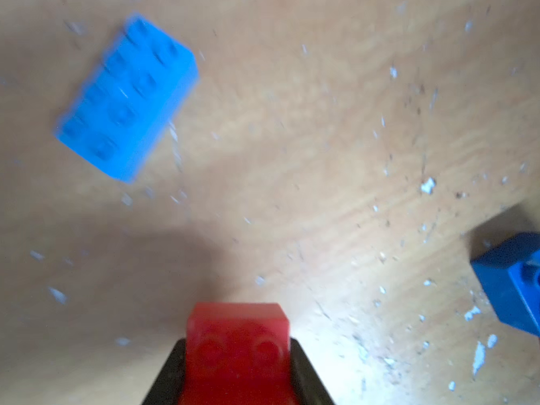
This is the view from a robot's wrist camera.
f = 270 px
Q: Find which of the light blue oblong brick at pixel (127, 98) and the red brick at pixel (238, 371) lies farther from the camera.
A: The light blue oblong brick
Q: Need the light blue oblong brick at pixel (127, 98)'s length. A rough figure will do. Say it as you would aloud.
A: Six centimetres
